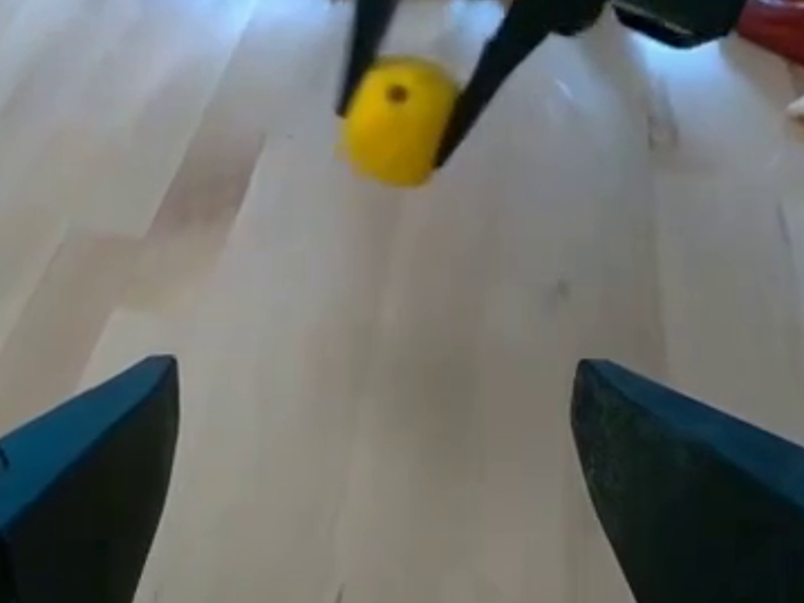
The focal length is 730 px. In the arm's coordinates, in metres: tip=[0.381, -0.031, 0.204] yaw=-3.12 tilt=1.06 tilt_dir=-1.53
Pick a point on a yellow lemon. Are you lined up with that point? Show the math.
Yellow lemon: pixel (399, 113)
Where the gripper would land if it went straight down: below the picture
Offset right in the picture ≈ 0.020 m
Offset up in the picture ≈ 0.171 m
Picture right, in the arm's axes = (cos(yaw), sin(yaw)) = (cos(-3.12), sin(-3.12)) = (-1.000, -0.022)
Picture up, in the arm's axes = (-sin(yaw), cos(yaw)) = (0.022, -1.000)
Move = offset right · picture right + offset up · picture up = 0.020 · (-1.000, -0.022) + 0.171 · (0.022, -1.000) = (-0.016, -0.171) m
Goal = tip + move = (0.381, -0.031) + (-0.016, -0.171) = (0.365, -0.202) m
Length of the move = √((-0.016)² + (-0.171)²) = 0.172 m
Lined up (within 0.02 m)? 0.172 ≥ 0.02, so no
